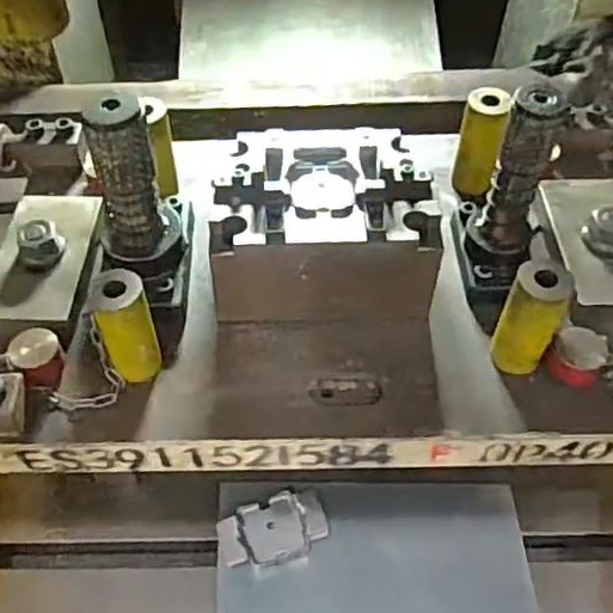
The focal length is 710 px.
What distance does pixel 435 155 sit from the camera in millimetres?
741

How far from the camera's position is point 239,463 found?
1.863ft

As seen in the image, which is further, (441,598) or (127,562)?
(127,562)

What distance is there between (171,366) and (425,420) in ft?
0.69

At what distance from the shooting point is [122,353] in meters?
0.54

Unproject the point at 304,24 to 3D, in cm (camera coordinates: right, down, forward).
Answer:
(-0.6, -50.7, 129.9)

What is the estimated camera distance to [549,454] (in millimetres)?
574

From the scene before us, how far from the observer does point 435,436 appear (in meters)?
0.55

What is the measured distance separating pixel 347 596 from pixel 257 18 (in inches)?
41.24

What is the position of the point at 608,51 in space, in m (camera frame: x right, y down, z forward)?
(0.378, -0.319, 0.925)

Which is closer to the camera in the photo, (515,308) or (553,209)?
(515,308)

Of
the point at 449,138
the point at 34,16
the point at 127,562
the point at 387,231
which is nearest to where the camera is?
the point at 34,16

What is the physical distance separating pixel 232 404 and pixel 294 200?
0.17 m

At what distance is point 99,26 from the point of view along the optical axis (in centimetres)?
115.1

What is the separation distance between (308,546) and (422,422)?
15.6 cm

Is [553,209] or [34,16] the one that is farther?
[553,209]

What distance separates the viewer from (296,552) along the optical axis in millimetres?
611

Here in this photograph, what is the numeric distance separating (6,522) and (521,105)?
567 millimetres

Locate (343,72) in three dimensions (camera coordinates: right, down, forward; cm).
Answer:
(5.9, -38.4, 118.7)

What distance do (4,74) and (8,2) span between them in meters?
0.70

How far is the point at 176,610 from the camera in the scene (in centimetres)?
59.1

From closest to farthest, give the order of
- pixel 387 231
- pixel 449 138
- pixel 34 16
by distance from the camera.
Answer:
pixel 34 16
pixel 387 231
pixel 449 138

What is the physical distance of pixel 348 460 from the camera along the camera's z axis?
1.870 feet
